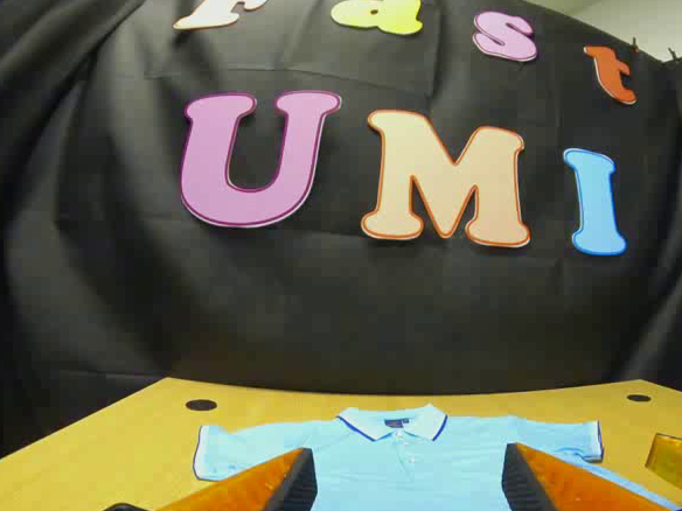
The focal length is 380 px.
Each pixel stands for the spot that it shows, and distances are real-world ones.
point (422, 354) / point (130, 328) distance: 58 centimetres
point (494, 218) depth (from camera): 66 centimetres
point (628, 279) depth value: 62 centimetres
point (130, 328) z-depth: 66 centimetres
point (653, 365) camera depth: 60 centimetres
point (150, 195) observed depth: 69 centimetres
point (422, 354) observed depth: 64 centimetres
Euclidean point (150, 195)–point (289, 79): 39 centimetres
